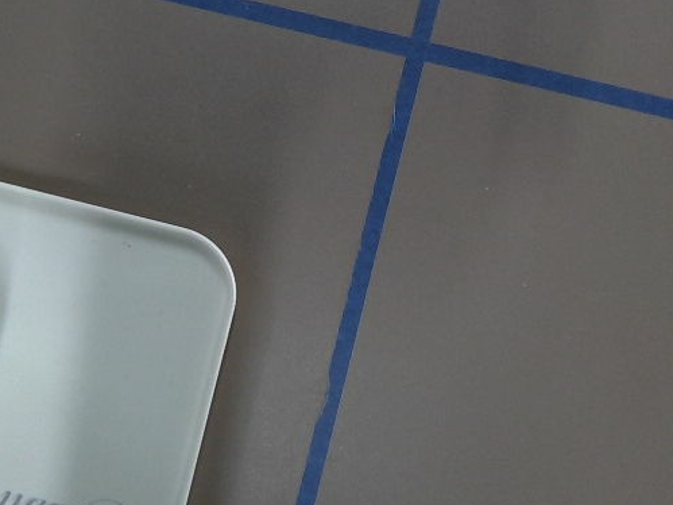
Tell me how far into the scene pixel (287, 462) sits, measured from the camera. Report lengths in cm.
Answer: Somewhere near 35.0 cm.
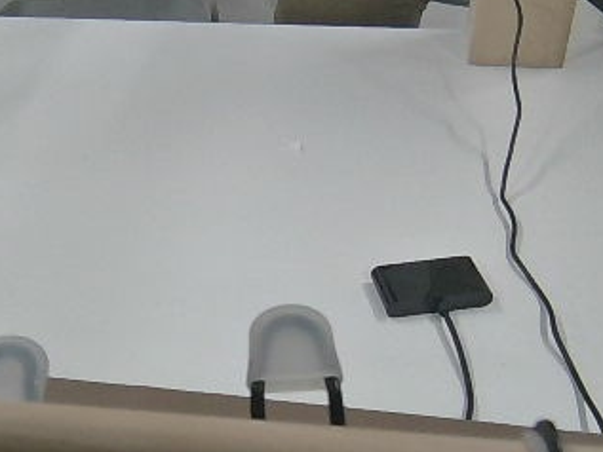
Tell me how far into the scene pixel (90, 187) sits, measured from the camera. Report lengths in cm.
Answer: Somewhere near 74.4 cm.
